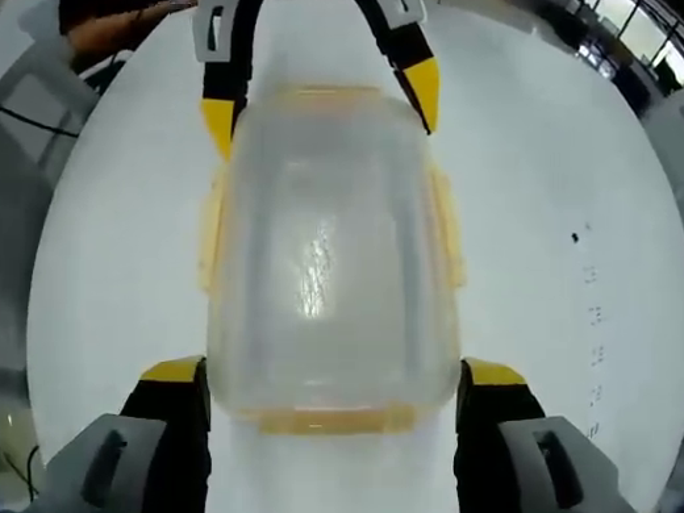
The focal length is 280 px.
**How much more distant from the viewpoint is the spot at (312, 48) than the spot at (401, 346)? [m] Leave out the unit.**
0.155

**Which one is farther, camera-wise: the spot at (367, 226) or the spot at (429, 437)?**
spot at (429, 437)

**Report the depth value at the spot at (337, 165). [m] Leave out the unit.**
0.137

